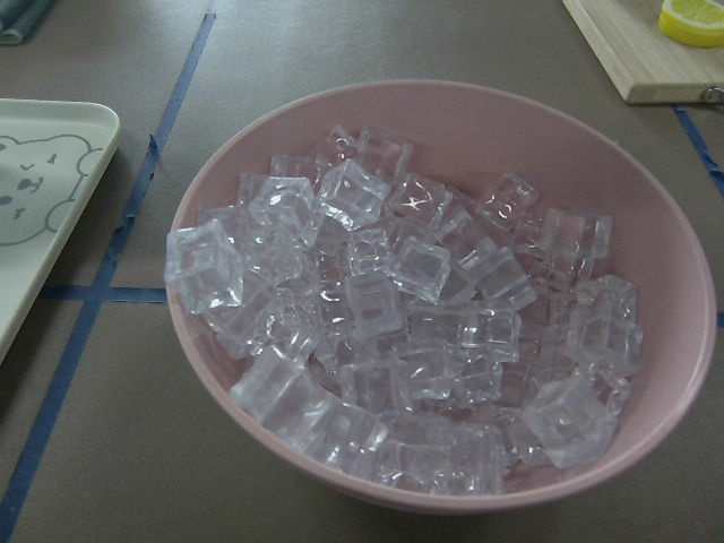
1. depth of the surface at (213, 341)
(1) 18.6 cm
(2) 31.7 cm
(1)
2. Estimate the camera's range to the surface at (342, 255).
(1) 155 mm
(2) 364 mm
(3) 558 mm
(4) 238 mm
(4)
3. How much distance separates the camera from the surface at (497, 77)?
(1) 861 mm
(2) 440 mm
(2)
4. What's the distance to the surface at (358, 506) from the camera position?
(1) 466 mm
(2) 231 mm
(2)
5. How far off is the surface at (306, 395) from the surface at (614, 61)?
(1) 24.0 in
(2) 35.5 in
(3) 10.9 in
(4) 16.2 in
(4)
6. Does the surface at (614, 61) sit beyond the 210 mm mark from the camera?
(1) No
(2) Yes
(2)
